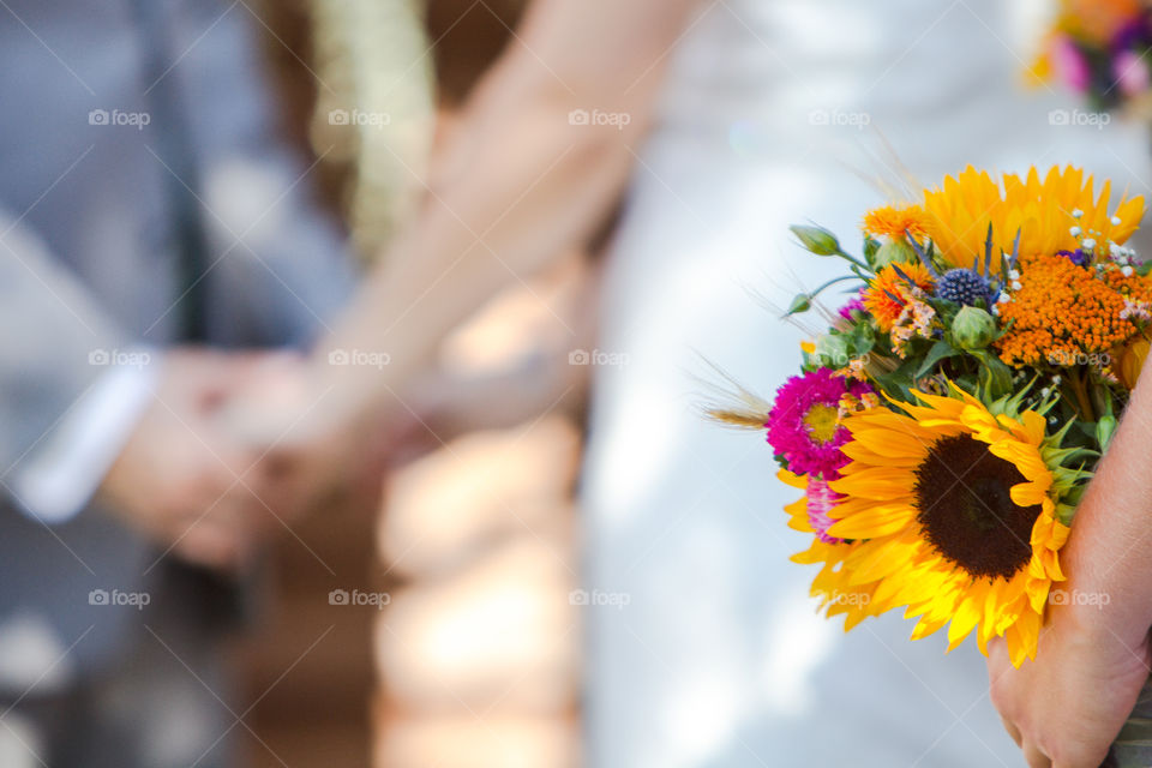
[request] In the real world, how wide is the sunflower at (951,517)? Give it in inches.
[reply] 4.4 in
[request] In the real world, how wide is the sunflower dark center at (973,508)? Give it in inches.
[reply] 2.4 in
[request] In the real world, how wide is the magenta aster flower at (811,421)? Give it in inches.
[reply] 1.7 in
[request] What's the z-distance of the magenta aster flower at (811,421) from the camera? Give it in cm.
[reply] 50.8 cm
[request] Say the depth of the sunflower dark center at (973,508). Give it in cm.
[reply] 49.3 cm
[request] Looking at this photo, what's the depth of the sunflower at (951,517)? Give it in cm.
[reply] 49.5 cm
